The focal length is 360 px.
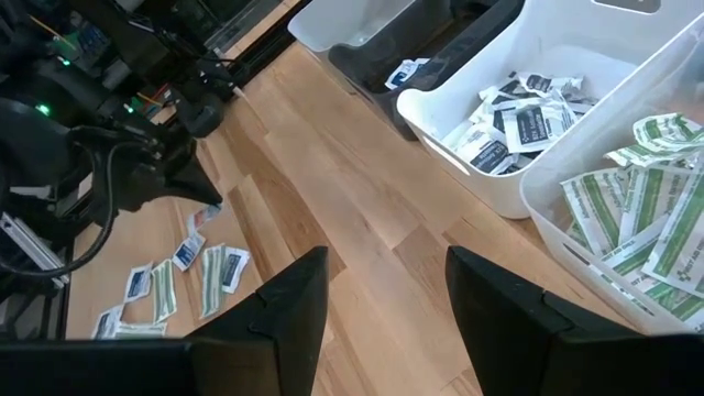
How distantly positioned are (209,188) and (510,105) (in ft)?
1.09

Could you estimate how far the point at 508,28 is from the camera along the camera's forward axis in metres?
0.33

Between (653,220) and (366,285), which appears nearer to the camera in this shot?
(653,220)

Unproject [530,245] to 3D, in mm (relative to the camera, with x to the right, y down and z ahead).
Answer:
(136, 38, 278)

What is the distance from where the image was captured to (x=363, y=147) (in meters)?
0.42

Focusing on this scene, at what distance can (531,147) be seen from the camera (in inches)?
11.08

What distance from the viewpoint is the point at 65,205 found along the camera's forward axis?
2.280 ft

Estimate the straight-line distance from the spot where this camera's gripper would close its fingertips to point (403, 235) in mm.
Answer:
231

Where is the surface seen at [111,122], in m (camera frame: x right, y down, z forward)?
(-0.228, -0.069, 0.325)

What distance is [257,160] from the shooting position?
0.51 meters

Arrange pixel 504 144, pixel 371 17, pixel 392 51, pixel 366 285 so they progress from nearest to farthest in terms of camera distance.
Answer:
pixel 504 144 < pixel 366 285 < pixel 392 51 < pixel 371 17

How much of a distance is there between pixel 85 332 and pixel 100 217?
9.46 inches

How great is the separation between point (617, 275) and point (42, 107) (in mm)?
402

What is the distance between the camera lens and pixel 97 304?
514 millimetres

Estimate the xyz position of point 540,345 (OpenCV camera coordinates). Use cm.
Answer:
(3.1, 2.5, 6.0)

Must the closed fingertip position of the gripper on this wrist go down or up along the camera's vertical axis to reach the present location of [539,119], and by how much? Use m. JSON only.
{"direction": "up", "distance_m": 0.081}

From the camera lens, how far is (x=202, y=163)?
22.81 inches

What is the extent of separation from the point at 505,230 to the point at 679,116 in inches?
5.48

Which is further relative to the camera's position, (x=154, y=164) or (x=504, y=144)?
(x=154, y=164)

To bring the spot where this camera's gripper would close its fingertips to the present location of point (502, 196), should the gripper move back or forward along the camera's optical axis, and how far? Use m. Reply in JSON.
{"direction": "forward", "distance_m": 0.147}

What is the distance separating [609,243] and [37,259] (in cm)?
79.7

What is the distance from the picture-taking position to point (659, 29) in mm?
271

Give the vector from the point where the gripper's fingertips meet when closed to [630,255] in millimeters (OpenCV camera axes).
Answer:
(157, 17, 107)

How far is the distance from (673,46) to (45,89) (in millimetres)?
457

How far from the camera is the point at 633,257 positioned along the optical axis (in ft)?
0.71

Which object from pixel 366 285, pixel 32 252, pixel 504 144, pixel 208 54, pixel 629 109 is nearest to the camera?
pixel 629 109

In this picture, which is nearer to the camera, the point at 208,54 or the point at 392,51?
the point at 392,51
